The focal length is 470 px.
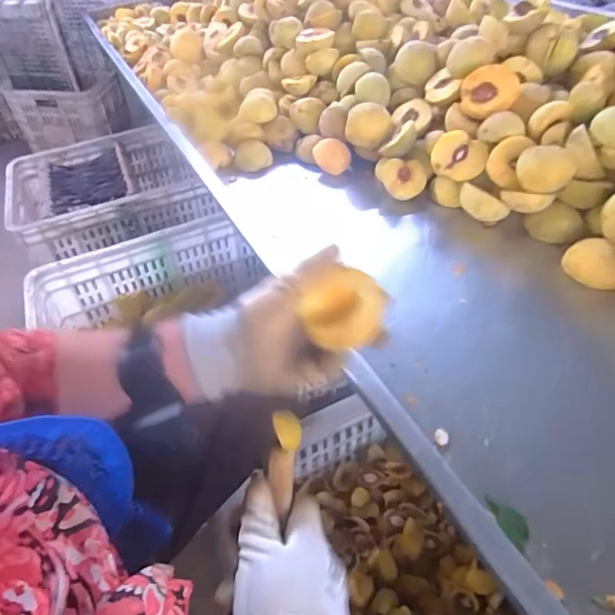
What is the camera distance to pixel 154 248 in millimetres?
886

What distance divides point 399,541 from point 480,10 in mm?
951

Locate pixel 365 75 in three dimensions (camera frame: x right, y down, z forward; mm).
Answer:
(97, -395, 800)

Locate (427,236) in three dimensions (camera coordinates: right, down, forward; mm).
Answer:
(164, -99, 664)

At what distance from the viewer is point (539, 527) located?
1.316 ft

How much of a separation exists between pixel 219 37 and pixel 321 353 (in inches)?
38.21

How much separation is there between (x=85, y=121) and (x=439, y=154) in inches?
47.88

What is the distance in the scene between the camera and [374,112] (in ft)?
2.392

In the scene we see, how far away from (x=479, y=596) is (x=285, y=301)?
451mm

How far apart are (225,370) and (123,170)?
858mm

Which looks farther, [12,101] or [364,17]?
[12,101]

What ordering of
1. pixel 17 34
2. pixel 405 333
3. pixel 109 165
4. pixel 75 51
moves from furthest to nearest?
pixel 75 51
pixel 17 34
pixel 109 165
pixel 405 333

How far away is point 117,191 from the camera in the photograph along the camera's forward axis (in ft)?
3.267

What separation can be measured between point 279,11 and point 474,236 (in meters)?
0.692

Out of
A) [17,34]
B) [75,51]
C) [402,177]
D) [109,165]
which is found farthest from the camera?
[75,51]

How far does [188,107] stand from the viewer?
896mm

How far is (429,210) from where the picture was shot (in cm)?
70.9

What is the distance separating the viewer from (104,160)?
110.5cm

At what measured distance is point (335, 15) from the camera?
2.929ft

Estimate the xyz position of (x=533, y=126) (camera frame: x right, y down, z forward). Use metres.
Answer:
(0.305, -0.247, 0.661)

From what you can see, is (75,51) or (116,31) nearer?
(116,31)

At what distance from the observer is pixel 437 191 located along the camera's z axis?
2.328 ft

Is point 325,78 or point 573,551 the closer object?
point 573,551
